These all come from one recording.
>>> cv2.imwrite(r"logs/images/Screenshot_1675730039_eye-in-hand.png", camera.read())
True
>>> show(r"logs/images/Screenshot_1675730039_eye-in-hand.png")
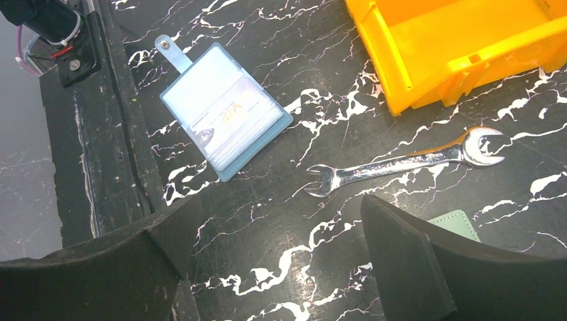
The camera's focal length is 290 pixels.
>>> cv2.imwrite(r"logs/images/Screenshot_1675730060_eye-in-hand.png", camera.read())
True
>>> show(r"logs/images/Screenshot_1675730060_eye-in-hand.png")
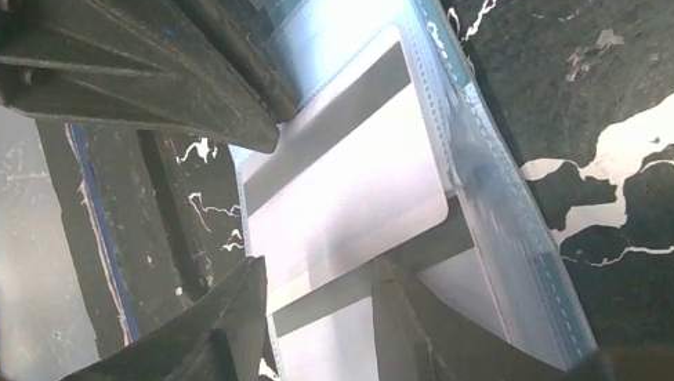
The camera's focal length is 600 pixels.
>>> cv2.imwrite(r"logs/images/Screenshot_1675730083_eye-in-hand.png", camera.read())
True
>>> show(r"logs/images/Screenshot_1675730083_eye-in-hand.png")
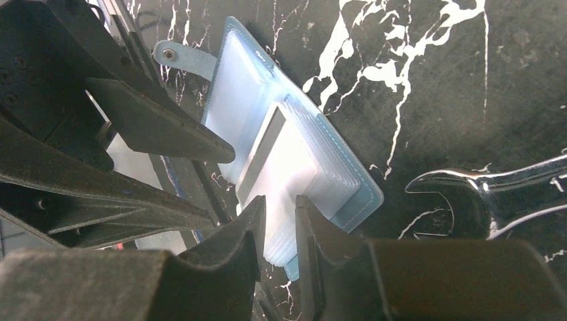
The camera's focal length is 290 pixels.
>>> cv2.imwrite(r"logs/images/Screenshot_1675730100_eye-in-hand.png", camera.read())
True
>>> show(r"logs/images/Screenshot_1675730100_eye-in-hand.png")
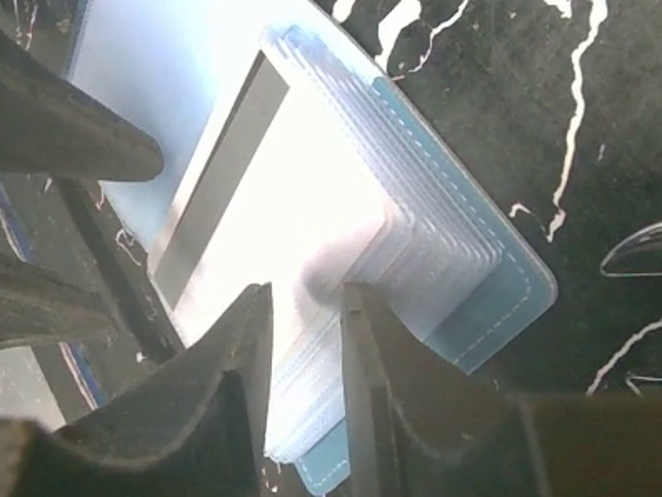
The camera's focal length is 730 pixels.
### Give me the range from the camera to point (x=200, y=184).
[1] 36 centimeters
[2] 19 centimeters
2

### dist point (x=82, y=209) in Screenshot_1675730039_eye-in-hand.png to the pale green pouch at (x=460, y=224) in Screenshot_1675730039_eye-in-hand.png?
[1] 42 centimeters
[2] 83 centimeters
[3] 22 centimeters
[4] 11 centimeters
1

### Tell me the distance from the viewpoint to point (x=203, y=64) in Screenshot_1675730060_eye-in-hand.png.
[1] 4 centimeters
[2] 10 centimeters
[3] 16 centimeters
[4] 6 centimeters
3

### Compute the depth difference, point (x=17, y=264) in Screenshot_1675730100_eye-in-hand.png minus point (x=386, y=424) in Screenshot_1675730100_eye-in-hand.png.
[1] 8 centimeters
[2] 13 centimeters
1

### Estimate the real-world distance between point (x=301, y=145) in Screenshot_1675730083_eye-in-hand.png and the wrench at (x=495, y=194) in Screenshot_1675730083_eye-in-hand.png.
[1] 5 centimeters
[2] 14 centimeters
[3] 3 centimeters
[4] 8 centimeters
4

